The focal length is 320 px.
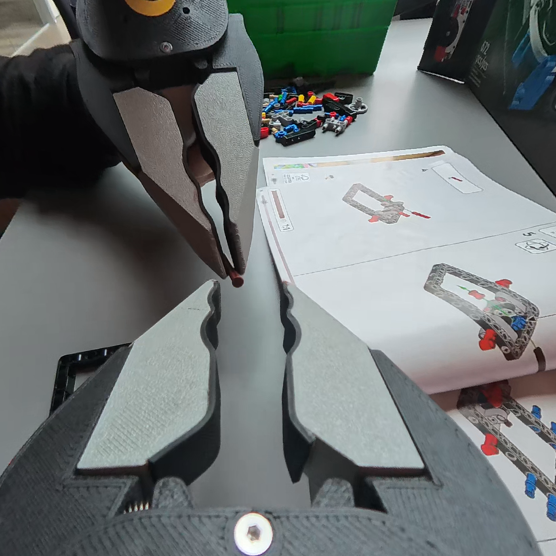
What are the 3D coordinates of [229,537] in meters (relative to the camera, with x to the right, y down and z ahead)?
(-0.007, 0.040, 0.044)

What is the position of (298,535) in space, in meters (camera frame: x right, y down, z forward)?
(0.003, 0.040, 0.045)

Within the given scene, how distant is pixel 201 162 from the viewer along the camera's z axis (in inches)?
8.77

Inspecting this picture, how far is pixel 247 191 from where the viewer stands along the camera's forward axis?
0.166 meters

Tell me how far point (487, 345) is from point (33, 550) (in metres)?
0.186

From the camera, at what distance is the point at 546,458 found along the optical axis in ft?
0.516

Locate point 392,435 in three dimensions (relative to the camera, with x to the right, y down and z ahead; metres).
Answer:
(0.025, 0.035, 0.068)

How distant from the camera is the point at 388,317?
17.5 cm

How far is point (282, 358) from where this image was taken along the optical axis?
195 millimetres

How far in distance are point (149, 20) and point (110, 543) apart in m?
0.210

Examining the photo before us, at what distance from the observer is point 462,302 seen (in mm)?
177

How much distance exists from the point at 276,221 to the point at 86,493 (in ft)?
0.810

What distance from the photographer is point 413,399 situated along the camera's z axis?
7.9cm

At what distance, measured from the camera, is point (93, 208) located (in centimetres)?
29.4

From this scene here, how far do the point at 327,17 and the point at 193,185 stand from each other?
39.9cm

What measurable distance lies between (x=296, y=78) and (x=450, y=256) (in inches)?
13.69

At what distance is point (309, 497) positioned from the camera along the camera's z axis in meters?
0.145
